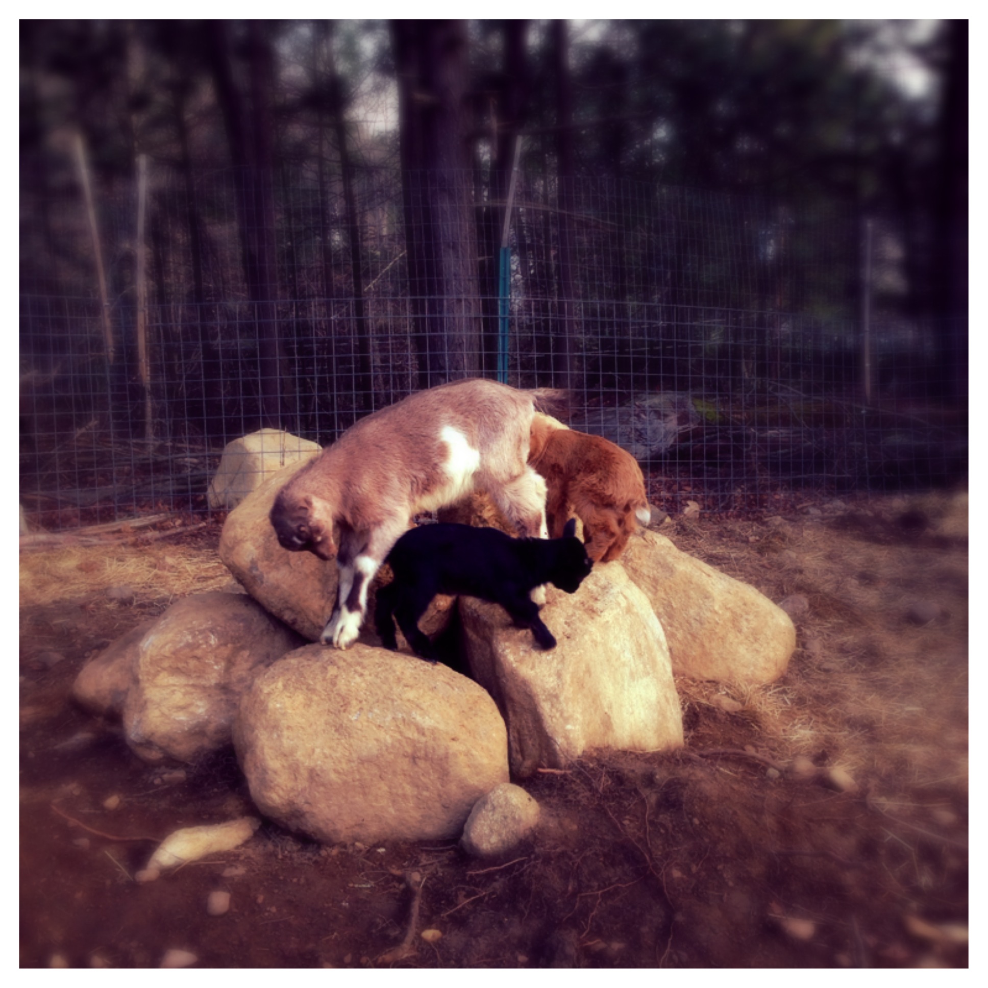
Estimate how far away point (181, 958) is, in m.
2.301
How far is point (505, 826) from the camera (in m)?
2.686
